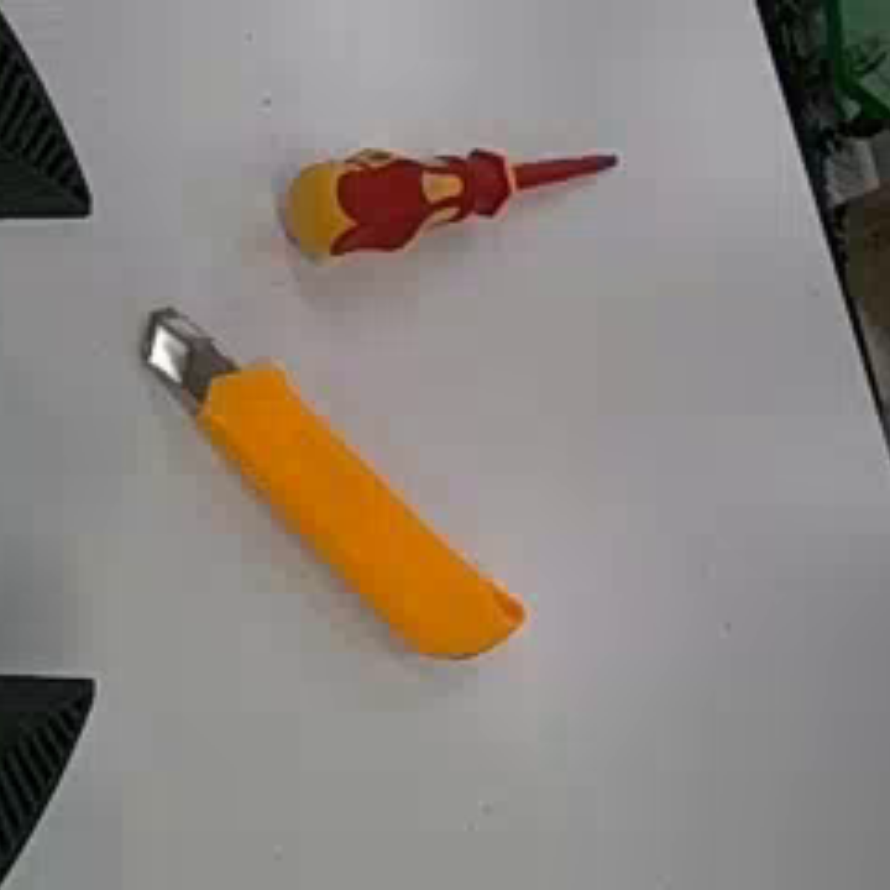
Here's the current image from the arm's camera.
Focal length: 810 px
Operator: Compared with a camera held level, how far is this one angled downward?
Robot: 49°
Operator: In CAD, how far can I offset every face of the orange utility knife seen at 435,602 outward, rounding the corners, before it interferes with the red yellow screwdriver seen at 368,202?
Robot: 3.7 cm
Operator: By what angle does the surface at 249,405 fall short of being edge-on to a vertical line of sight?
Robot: 73°
